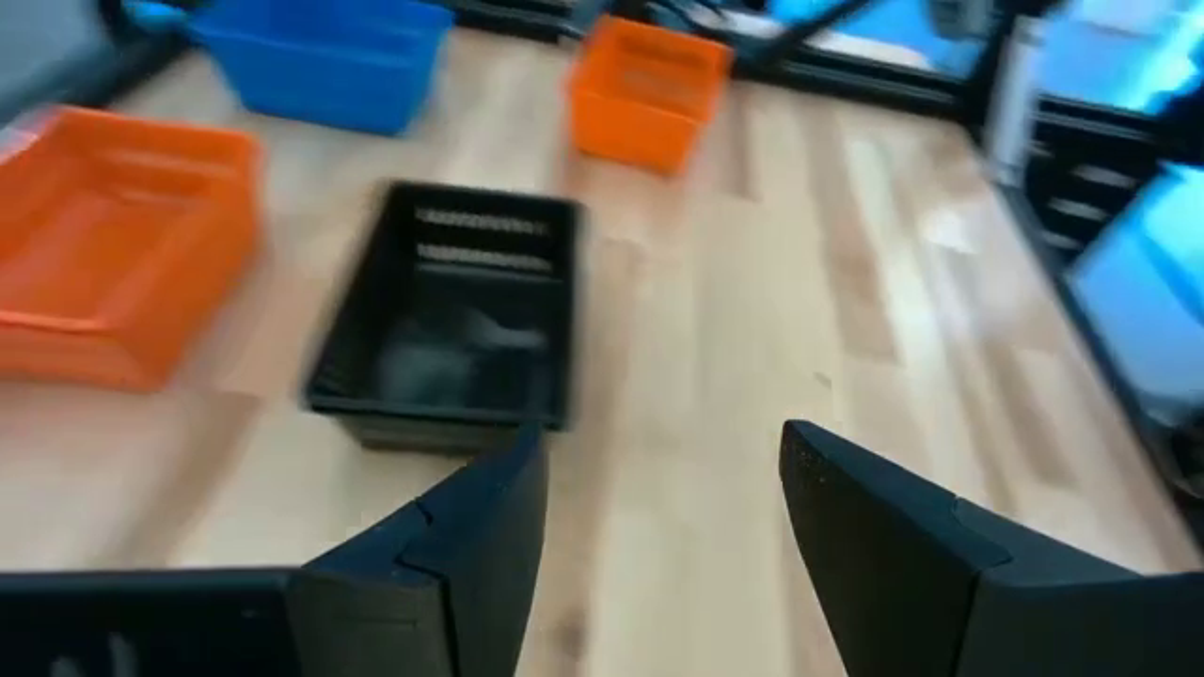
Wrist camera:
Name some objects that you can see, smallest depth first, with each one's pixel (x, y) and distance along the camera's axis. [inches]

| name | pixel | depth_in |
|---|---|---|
| black plastic bin | [452, 326] | 13.6 |
| orange plastic bin | [121, 237] | 14.1 |
| blue plastic bin | [350, 64] | 16.8 |
| orange plastic bin | [640, 94] | 22.7 |

